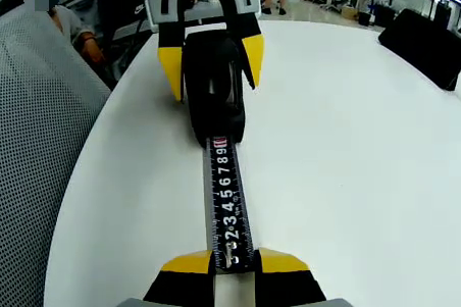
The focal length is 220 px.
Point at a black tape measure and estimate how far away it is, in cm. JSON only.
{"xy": [231, 224], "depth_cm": 12.7}
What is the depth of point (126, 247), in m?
0.13
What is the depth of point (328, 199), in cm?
14.7
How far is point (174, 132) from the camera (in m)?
0.21
